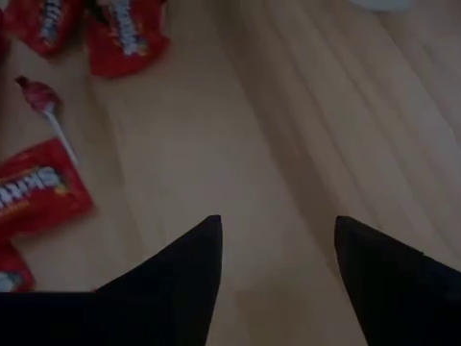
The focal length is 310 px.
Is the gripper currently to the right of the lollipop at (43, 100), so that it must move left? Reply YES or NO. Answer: YES
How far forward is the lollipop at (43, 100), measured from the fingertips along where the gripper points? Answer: 15 centimetres
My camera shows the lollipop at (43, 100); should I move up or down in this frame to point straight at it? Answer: up
